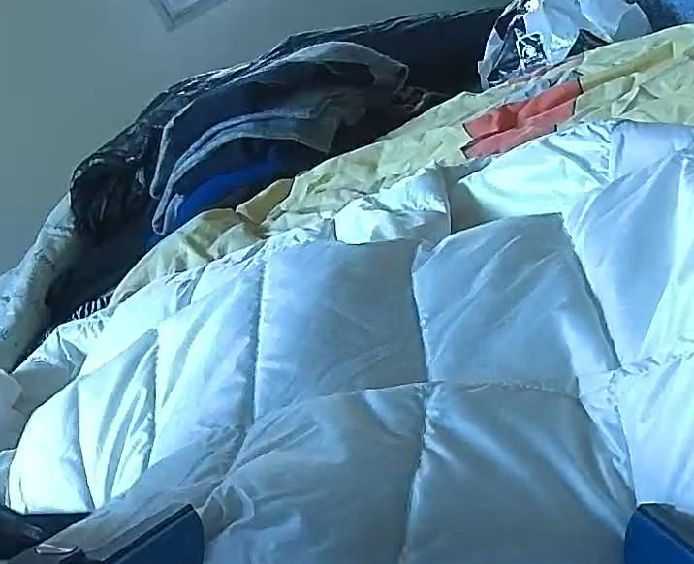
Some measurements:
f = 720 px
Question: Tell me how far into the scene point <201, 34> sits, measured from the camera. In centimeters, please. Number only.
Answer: 198.9

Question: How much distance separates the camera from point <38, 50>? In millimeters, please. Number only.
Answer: 1850

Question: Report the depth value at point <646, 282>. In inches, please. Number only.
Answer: 6.3

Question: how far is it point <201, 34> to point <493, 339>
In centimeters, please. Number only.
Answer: 201.2

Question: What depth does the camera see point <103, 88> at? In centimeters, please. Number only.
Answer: 193.0

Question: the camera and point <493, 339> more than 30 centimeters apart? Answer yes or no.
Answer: No

